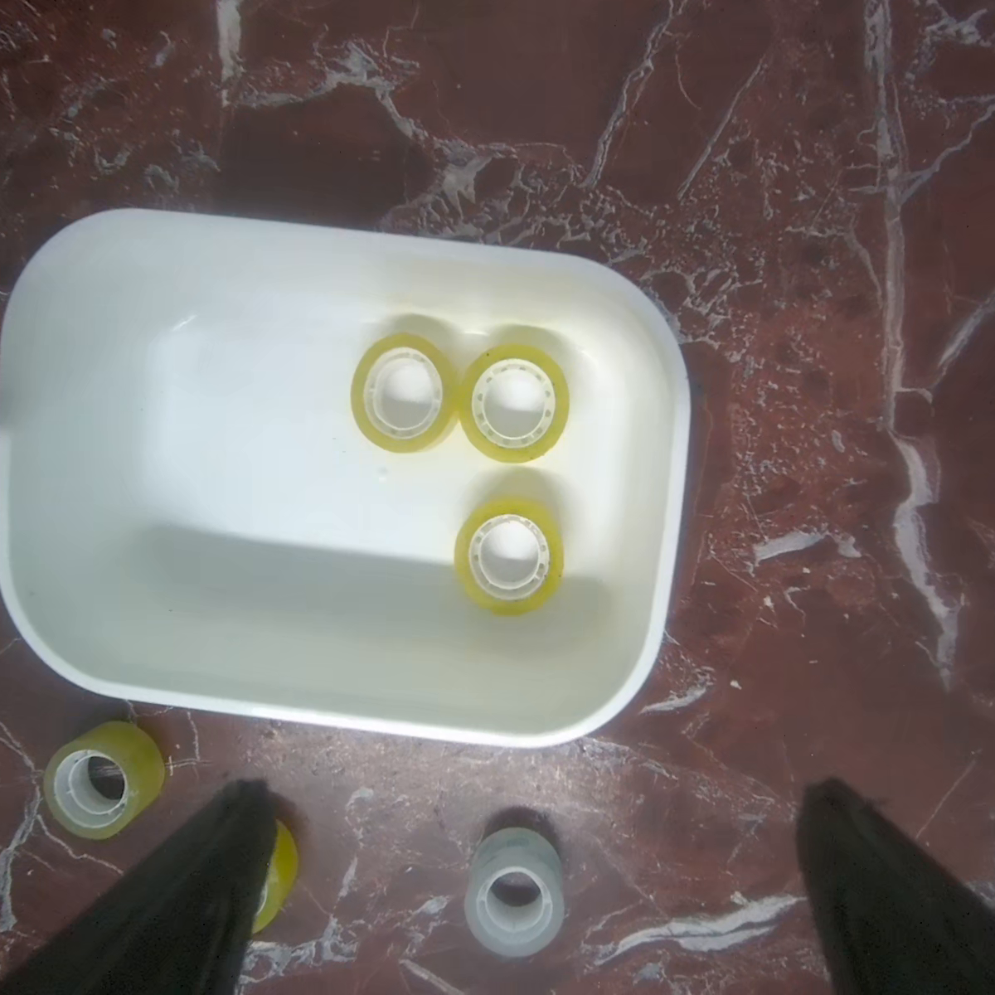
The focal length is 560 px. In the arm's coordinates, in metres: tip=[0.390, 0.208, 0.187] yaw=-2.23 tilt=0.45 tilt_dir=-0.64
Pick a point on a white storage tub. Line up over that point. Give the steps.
White storage tub: pixel (7, 482)
Spot straight below the gripper: (537, 608)
Error right in the image ≈ -0.192 m
Error up in the image ≈ 0.050 m
Image right, in the arm's axes = (cos(yaw), sin(yaw)) = (cos(-2.23), sin(-2.23)) = (-0.612, -0.790)
Image up, in the arm's axes = (-sin(yaw), cos(yaw)) = (0.790, -0.612)
Move = error right · image right + error up · image up = -0.192 · (-0.612, -0.790) + 0.050 · (0.790, -0.612) = (0.157, 0.121) m
Goal = tip + move = (0.390, 0.208) + (0.157, 0.121) = (0.547, 0.329) m
Length of the move = √(0.157² + 0.121²) = 0.198 m
Lined up before the move (within 0.02 m)? 0.198 ≥ 0.02, so no
